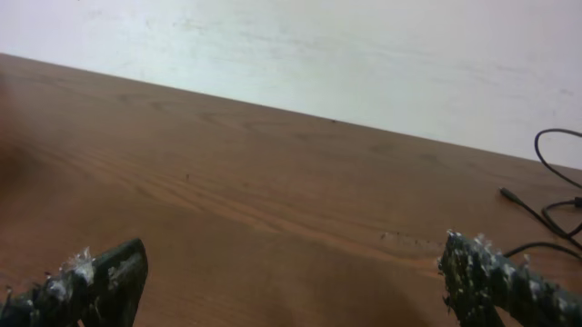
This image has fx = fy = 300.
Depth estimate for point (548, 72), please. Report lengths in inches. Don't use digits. Nineteen inches
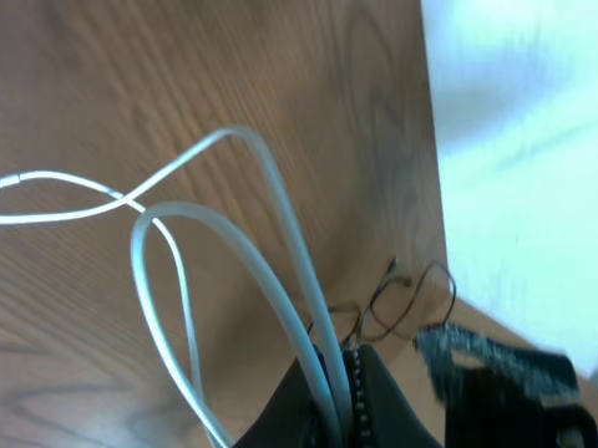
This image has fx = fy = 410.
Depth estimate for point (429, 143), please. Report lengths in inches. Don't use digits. Twenty-five inches
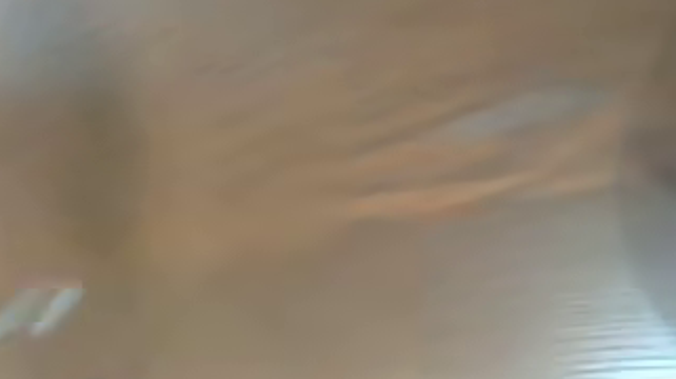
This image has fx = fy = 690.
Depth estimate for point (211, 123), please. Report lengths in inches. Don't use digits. Twenty-one inches
